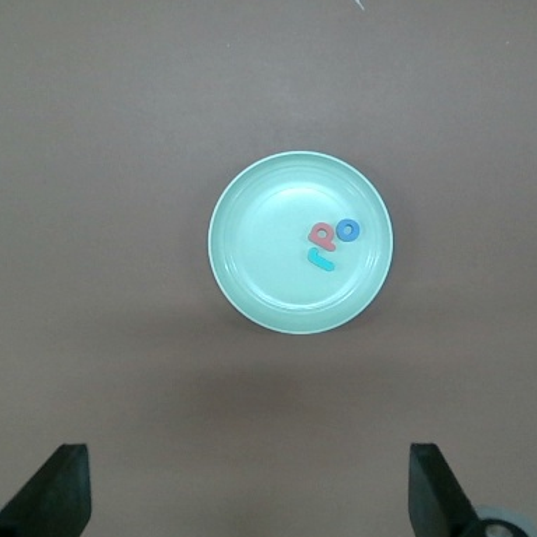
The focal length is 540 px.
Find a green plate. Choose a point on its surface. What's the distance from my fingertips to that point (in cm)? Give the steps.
Where the fingertips would meet: pixel (251, 455), depth ≈ 16.4 cm
Green plate: pixel (298, 276), depth ≈ 60.6 cm
Ahead = object depth - fingertip depth = 60.6 - 16.4 = 44.2 cm
Right of the fingertips ≈ 2.5 cm
Down from the fingertips ≈ -3.4 cm
Straight-line distance = sqrt(ahead^2 + right^2 + down^2) = sqrt(44.2^2 + 2.5^2 + (-3.4)^2) = 44.4 cm
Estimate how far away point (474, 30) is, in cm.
58.1
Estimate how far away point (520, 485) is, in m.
0.642
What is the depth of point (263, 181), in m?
0.590
